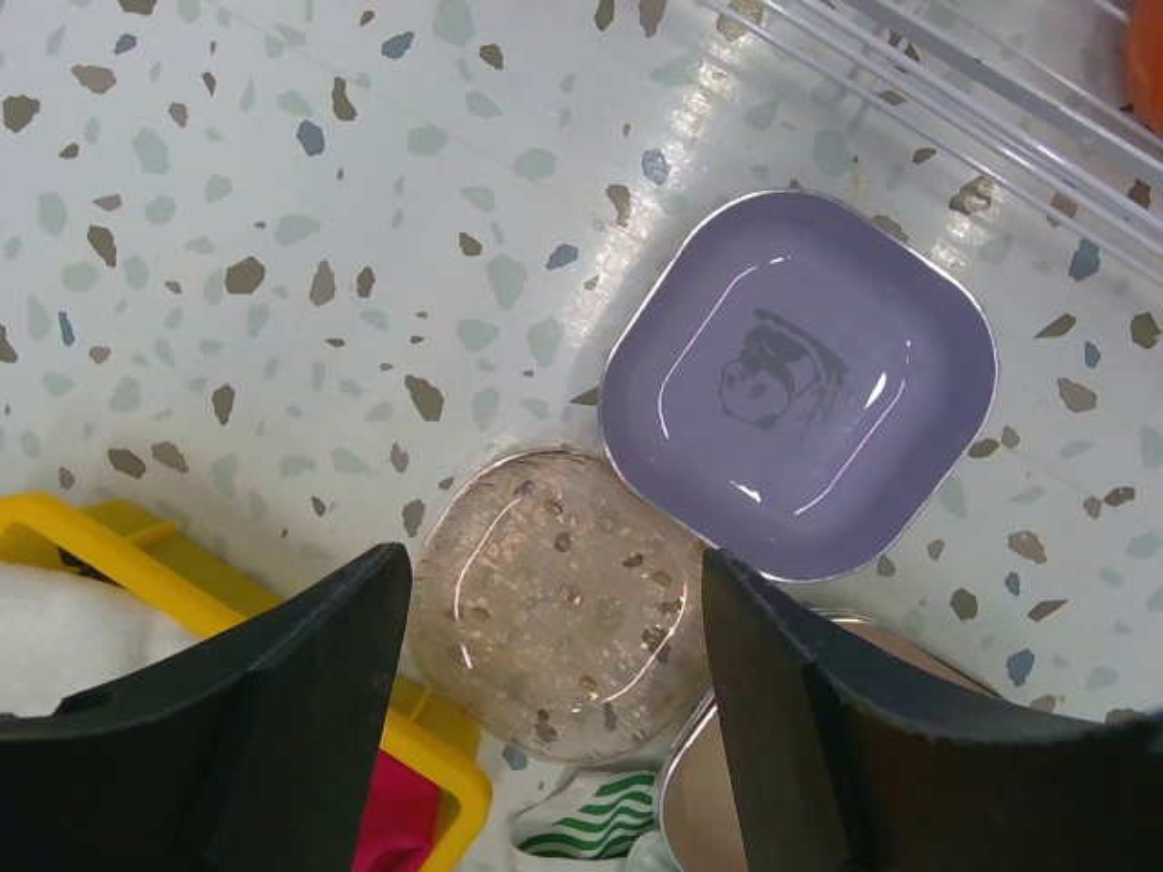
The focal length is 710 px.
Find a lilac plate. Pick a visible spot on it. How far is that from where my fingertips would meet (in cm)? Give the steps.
Where the fingertips would meet: at (553, 559), depth ~ 14.8 cm
Lilac plate: at (796, 386), depth ~ 32.3 cm
Ahead = object depth - fingertip depth = 32.3 - 14.8 = 17.5 cm
Right of the fingertips ~ 10.1 cm
Down from the fingertips ~ -5.0 cm
Total distance = sqrt(ahead**2 + right**2 + down**2) = sqrt(17.5**2 + 10.1**2 + (-5.0)**2) = 20.8 cm
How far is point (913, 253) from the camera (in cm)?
27.8
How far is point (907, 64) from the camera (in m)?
0.301
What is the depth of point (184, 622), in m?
0.293
